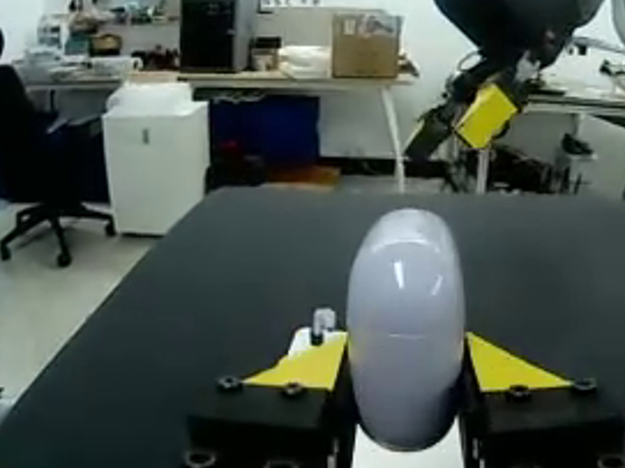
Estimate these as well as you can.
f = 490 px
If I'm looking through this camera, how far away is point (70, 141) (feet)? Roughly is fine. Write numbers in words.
seven feet

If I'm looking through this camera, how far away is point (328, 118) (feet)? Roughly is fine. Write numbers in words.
ten feet

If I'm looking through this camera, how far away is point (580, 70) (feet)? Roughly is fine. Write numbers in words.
eight feet

